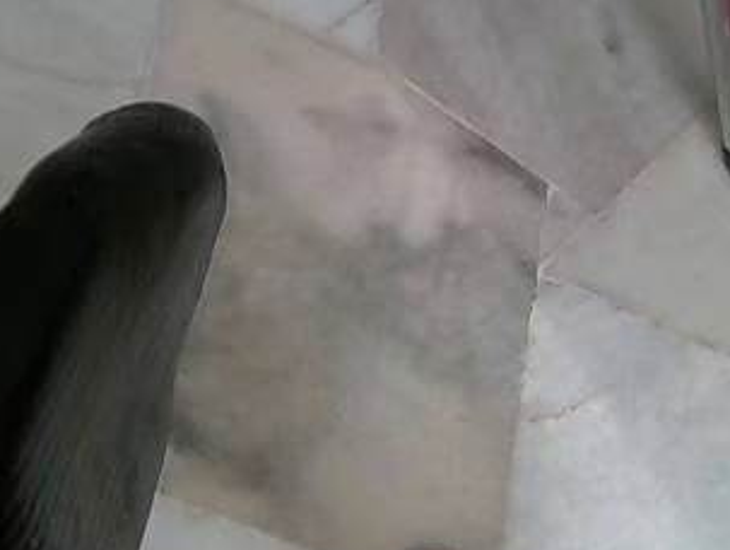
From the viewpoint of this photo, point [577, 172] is 660 millimetres away.
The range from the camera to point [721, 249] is 643 millimetres.
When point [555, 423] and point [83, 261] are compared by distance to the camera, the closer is point [83, 261].
